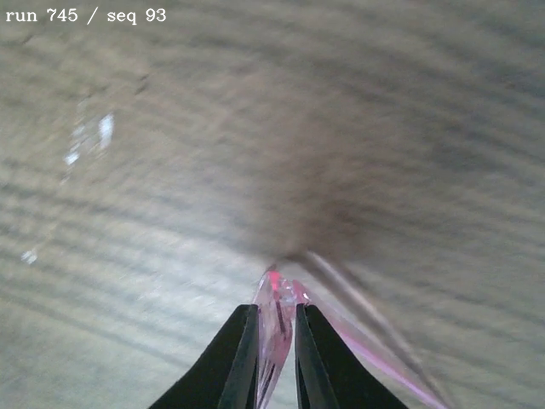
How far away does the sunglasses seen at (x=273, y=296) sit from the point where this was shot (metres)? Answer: 0.126
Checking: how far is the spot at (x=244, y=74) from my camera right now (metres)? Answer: 0.114
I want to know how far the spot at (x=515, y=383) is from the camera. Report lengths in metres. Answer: 0.126
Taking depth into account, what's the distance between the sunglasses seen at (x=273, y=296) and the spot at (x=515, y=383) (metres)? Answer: 0.098
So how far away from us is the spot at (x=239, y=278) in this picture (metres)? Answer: 0.129
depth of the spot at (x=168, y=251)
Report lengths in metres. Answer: 0.129
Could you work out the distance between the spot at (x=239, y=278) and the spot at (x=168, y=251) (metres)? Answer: 0.030
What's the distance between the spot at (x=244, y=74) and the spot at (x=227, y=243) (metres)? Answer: 0.061
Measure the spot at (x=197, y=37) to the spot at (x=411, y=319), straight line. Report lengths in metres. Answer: 0.128
